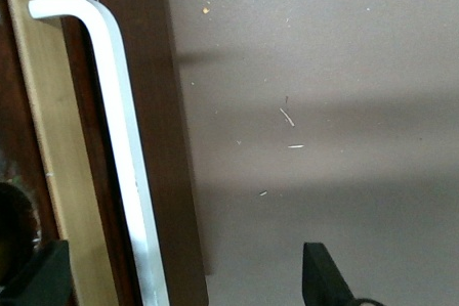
**Question:** What's the distance from the claw tips to the handle @ column 121, row 148?
(A) 8.0 centimeters
(B) 5.1 centimeters
**Answer:** (B)

**Question:** whats the distance to the pale brass-coloured strip @ column 56, row 148 from the gripper fingers
(A) 1.4 centimeters
(B) 6.8 centimeters
(C) 14.7 centimeters
(D) 3.1 centimeters
**Answer:** (B)

